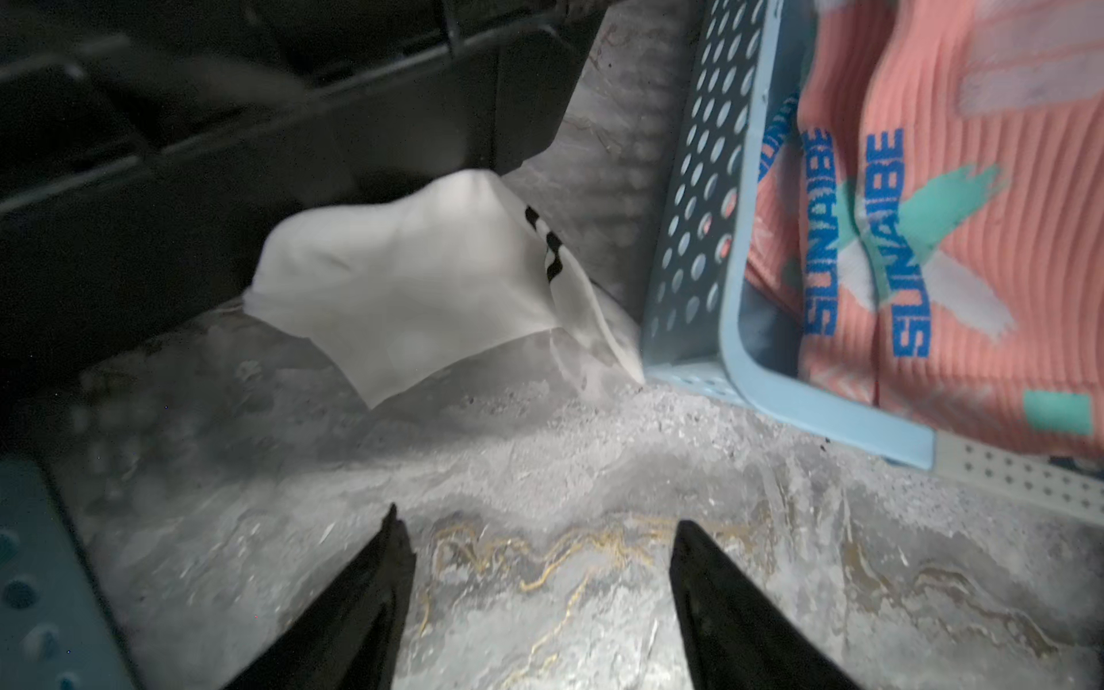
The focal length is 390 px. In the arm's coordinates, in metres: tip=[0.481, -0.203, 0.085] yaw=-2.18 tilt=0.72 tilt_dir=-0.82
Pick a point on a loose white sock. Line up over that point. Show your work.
Loose white sock: at (418, 280)
Spot straight below the gripper: (514, 496)
Offset right in the picture ≈ -0.043 m
Offset up in the picture ≈ 0.085 m
Picture right, in the arm's axes = (cos(yaw), sin(yaw)) = (cos(-2.18), sin(-2.18)) = (-0.572, -0.820)
Picture up, in the arm's axes = (-sin(yaw), cos(yaw)) = (0.820, -0.572)
Move = offset right * picture right + offset up * picture up = -0.043 * (-0.572, -0.820) + 0.085 * (0.820, -0.572) = (0.094, -0.013) m
Target = tip + move = (0.481, -0.203) + (0.094, -0.013) = (0.575, -0.216) m
Length of the move = sqrt(0.094^2 + (-0.013)^2) = 0.095 m
Lined up to begin with (within 0.02 m)? 0.095 >= 0.02, so no
